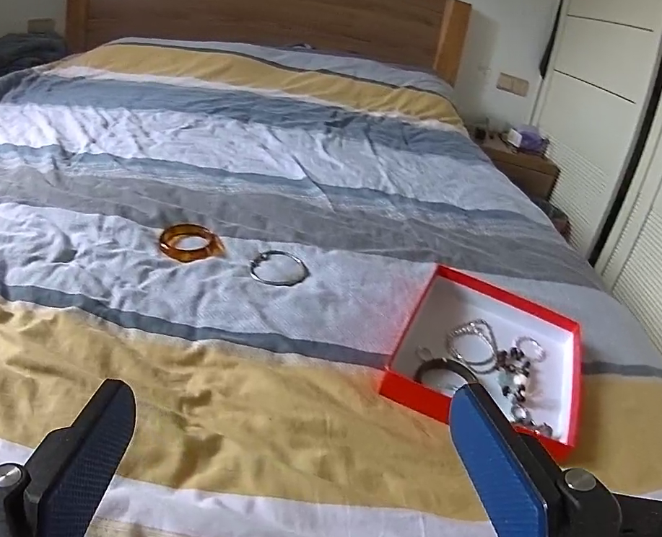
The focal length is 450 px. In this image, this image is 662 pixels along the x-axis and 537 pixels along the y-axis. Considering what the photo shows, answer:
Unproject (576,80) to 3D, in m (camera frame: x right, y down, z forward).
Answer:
(1.138, -0.846, 1.680)

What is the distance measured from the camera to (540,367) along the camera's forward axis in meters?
0.49

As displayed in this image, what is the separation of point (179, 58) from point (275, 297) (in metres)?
1.32

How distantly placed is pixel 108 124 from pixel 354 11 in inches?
50.73

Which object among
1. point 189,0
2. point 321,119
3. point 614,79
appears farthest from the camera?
point 189,0

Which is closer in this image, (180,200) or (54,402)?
(54,402)

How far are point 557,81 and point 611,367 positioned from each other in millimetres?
1838

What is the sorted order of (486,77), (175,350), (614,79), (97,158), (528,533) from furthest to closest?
(486,77) > (614,79) > (97,158) > (175,350) > (528,533)

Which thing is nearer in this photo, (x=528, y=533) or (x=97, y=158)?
(x=528, y=533)

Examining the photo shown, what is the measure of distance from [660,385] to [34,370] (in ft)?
2.50

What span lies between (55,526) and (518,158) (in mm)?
2022

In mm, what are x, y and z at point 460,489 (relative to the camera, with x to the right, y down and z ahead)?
(115, 189, 337)

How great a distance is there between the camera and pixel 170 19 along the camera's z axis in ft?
5.50

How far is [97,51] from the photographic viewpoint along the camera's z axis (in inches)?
55.04

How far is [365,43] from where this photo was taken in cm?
180.0

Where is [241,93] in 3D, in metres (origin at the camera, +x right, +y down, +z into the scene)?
(-0.280, -0.564, 1.331)

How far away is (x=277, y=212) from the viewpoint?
68.1 cm

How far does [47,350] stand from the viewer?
354 millimetres

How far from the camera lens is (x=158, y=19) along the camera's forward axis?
1.67 meters

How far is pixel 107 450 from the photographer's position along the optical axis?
88mm

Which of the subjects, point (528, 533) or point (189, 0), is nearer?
point (528, 533)

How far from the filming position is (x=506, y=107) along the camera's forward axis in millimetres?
2049

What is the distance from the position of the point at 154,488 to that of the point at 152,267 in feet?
0.96
